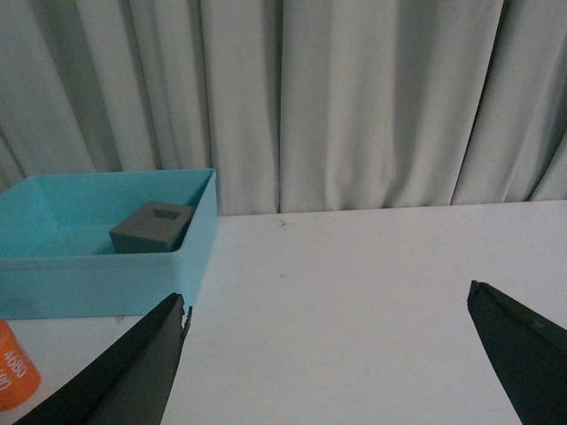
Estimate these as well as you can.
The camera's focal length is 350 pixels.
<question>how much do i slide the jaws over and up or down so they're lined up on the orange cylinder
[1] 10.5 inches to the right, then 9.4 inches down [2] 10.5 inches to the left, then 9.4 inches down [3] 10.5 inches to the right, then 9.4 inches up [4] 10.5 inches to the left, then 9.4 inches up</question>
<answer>[2] 10.5 inches to the left, then 9.4 inches down</answer>
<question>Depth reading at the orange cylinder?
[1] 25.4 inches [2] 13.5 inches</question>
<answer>[2] 13.5 inches</answer>
